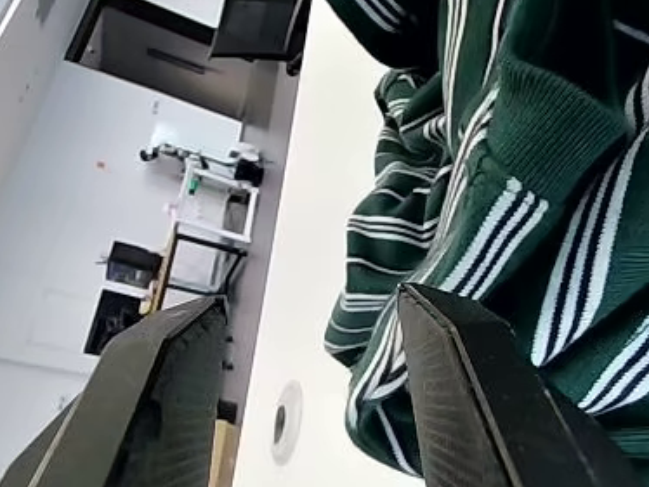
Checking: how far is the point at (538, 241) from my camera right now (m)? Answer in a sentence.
From where the picture was taken, the point at (538, 241) is about 0.108 metres away.
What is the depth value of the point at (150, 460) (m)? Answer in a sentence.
The distance from the camera to the point at (150, 460) is 0.059 metres.
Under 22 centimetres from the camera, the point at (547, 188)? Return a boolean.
True
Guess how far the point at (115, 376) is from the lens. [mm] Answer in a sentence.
Looking through the camera, the point at (115, 376) is about 65 millimetres away.
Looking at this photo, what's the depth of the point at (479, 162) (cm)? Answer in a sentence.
The distance from the camera to the point at (479, 162) is 11.2 centimetres.
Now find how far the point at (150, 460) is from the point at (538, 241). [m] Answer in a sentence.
As the crow flies, the point at (538, 241) to the point at (150, 460) is 0.084 metres.
